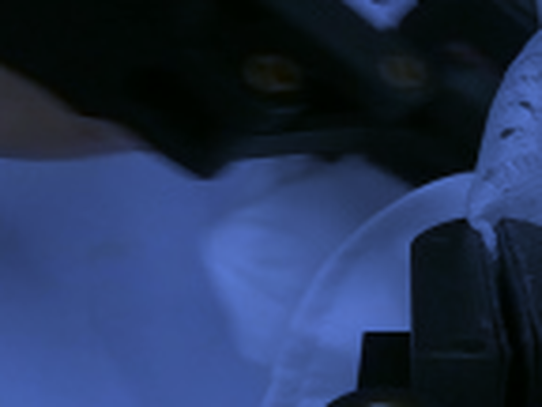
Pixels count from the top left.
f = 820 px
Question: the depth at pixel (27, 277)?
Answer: ~22.1 cm

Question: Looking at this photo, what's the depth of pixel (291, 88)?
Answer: ~10.7 cm

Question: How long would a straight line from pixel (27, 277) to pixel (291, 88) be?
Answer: ~13.5 cm

